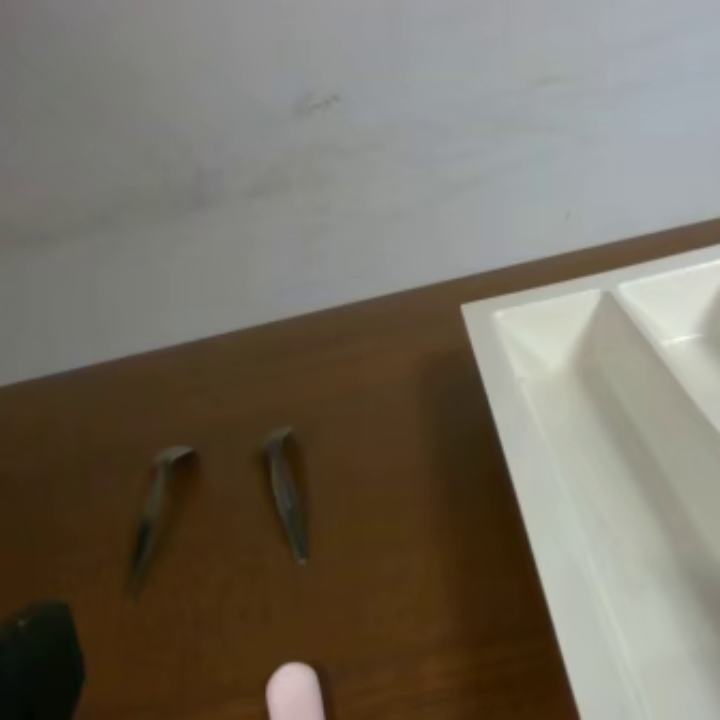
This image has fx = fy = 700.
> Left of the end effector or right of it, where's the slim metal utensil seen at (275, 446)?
left
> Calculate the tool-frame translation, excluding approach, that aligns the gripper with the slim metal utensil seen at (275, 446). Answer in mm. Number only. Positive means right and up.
[-89, -159]
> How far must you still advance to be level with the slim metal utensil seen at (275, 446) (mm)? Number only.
315
